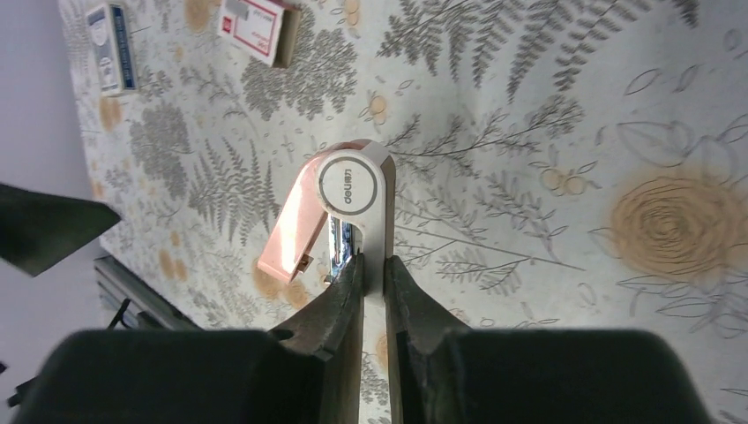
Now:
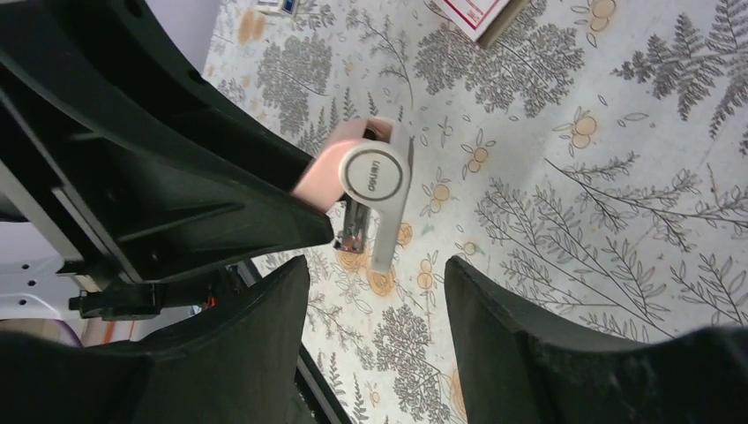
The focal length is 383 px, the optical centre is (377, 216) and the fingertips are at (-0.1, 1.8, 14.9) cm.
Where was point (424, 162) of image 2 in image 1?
[285, 181]
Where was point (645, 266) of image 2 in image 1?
[458, 201]
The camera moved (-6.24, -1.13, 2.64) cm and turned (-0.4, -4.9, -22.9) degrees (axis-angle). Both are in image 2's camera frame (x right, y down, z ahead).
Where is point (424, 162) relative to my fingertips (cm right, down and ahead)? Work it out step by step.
Match in image 1: (285, 181)
Lens distortion: small
With the camera's turn undone = (285, 181) rotated by (0.4, 4.9, 22.9) degrees = (339, 153)
Shift in x = 339 - 424 = -85 px
Pixels from centre = 339 - 377 = -38 px
Depth = (focal length * move right - pixels from centre * move ahead) / shift = (383 * (-6.24) - (-38) * 2.64) / (-85) = (-2389.92 - (-100.32)) / (-85) = -2289.6 / (-85) = 26.9 cm
Right of the camera = (x - centre x) * depth / focal length = (424 - 377) * 26.9 / 383 = 3.3 cm
Down from the camera = (y - centre y) * depth / focal length = (162 - 216) * 26.9 / 383 = -3.8 cm
Offset = (right, down, depth) - fingertips = (3.3, -3.8, 26.9) - (-0.1, 1.8, 14.9) = (3.4, -5.6, 12.0) cm
If I closed now, would that point be between the fingertips? no
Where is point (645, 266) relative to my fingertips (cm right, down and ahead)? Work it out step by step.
Match in image 1: (458, 201)
Lens distortion: small
With the camera's turn undone = (458, 201) rotated by (0.4, 4.9, 22.9) degrees = (492, 238)
Shift in x = 492 - 645 = -153 px
Pixels from centre = 492 - 377 = 115 px
Depth = (focal length * move right - pixels from centre * move ahead) / shift = (383 * (-6.24) - 115 * 2.64) / (-153) = (-2389.92 - 303.6) / (-153) = -2693.52 / (-153) = 17.6 cm
Right of the camera ≈ 12.5 cm
Down from the camera ≈ 2.3 cm
Offset = (right, down, depth) - fingertips = (12.5, 2.3, 17.6) - (-0.1, 1.8, 14.9) = (12.6, 0.5, 2.7) cm
If I closed now, would that point be between the fingertips? no
